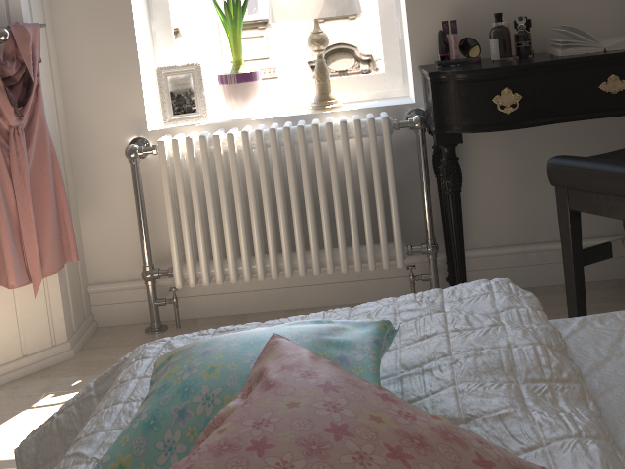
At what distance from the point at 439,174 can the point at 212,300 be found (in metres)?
0.93

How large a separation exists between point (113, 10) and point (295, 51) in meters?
0.70

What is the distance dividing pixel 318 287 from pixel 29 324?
3.24ft

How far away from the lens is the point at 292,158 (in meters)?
2.92

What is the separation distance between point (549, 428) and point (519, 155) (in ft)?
6.96

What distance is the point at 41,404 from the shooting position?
264 cm

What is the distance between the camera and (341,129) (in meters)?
2.89

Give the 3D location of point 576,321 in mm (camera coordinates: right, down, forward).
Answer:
(438, 141, 1495)

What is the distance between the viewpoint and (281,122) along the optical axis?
10.0ft

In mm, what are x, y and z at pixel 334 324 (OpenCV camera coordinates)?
(29, 118, 1206)

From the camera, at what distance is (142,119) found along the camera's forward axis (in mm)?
3063

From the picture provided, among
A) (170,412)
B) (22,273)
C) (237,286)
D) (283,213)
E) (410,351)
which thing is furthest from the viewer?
(237,286)

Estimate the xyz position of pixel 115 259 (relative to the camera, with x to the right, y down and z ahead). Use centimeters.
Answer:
(-71, 9, 319)

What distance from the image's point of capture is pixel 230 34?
120 inches

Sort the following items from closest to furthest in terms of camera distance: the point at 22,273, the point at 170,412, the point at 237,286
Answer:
1. the point at 170,412
2. the point at 22,273
3. the point at 237,286

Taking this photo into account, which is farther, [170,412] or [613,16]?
[613,16]

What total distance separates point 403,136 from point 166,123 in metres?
0.84

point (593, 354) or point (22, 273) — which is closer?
point (593, 354)

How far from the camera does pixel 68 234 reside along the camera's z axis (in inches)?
114

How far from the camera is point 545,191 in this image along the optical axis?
10.1 feet

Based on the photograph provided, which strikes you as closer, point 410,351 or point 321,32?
point 410,351

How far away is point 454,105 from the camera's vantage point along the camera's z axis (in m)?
2.64

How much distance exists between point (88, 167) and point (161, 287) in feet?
1.66
